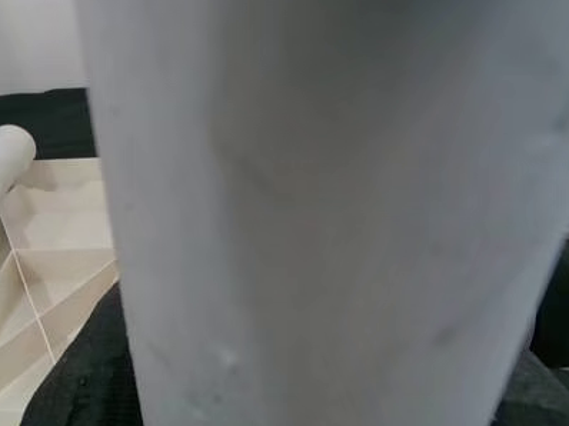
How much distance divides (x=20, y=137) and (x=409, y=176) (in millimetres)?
596

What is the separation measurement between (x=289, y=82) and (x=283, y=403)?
34 mm

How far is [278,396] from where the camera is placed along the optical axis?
6.2cm

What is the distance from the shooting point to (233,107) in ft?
0.17

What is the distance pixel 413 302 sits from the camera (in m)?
0.06

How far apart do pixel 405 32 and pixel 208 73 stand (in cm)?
1.7

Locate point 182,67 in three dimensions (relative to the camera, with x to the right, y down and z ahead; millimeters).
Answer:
(-9, -13, 50)

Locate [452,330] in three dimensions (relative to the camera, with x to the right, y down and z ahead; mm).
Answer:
(17, 12, 61)

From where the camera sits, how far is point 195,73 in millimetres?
50

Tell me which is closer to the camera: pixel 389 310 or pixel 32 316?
pixel 389 310

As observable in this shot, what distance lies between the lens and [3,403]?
362 millimetres

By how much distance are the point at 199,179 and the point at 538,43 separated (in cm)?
3.1

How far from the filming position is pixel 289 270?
5.6 cm

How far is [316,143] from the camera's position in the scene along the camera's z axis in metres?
0.05

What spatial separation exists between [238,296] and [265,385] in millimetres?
11

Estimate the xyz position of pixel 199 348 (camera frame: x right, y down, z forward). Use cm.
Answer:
(-0.9, 1.4, 6.2)

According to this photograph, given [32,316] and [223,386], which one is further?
[32,316]

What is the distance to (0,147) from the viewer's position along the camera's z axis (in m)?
0.56

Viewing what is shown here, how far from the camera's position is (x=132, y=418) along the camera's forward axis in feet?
0.21
